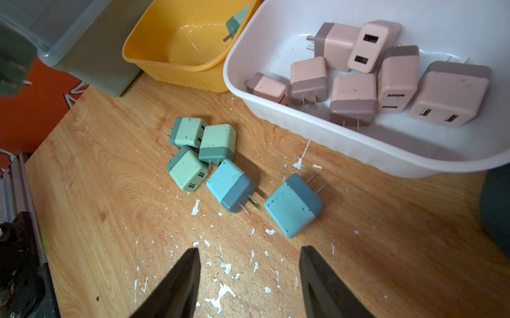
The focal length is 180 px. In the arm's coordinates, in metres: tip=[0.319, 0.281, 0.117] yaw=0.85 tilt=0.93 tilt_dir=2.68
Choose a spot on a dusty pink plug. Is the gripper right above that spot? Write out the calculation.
Dusty pink plug: pixel (263, 85)
Going straight down, the gripper lands at: (283, 249)
Gap right in the image ≈ -0.003 m
Gap up in the image ≈ 0.161 m
Image right, in the arm's axes = (cos(yaw), sin(yaw)) = (cos(0.85), sin(0.85)) = (0.660, 0.751)
Image up, in the arm's axes = (-sin(yaw), cos(yaw)) = (-0.751, 0.660)
Move = gap right × image right + gap up × image up = -0.003 × (0.660, 0.751) + 0.161 × (-0.751, 0.660) = (-0.123, 0.104) m
New position = tip + move = (0.319, 0.281) + (-0.123, 0.104) = (0.196, 0.385) m
Distance to move = √((-0.123)² + 0.104²) = 0.161 m
Lined up (within 0.02 m)? 0.161 ≥ 0.02, so no
